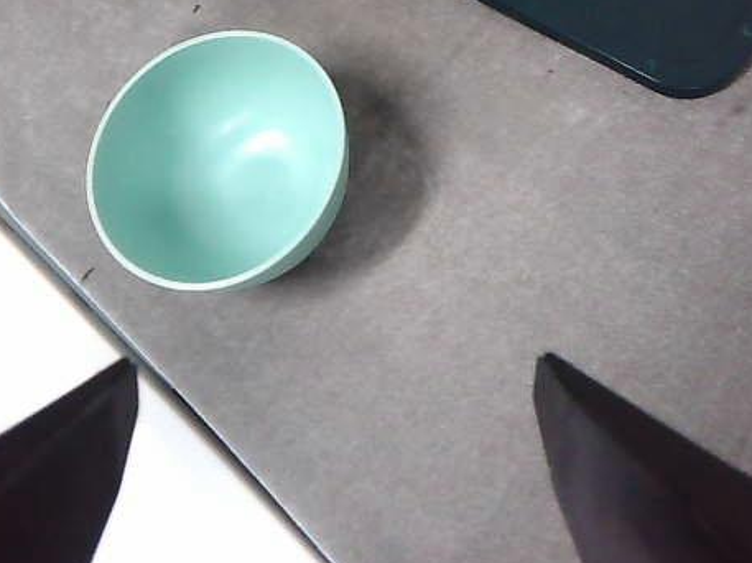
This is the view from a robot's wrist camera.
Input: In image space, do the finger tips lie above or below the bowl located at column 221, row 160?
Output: below
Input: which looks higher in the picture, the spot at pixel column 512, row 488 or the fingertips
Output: the fingertips
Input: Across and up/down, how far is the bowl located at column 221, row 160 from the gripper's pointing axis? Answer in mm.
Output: left 58 millimeters; down 44 millimeters
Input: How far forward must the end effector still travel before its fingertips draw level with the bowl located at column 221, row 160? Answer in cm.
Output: approx. 25.4 centimeters
